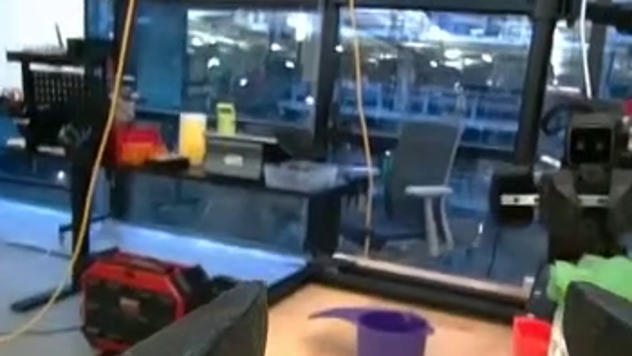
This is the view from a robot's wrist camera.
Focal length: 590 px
**Question:** Distance of point (418, 93) from the lens? Reply in plain English.
**Answer:** The depth is 3.34 m.

**Question:** what is distance between point (336, 58) and point (300, 6)
Reply in plain English.
**Answer:** Approximately 0.35 m.

**Question:** how about point (215, 262), is it farther than 5 m from the camera
(yes/no)
**Answer:** No.

**Question:** Find the real distance, not the image one, between point (11, 271) and point (168, 40). Reply in plain English.
**Answer:** The distance is about 1.66 m.

**Question:** 7 m — is point (168, 40) closer than that to the camera? (yes/no)
**Answer:** Yes.

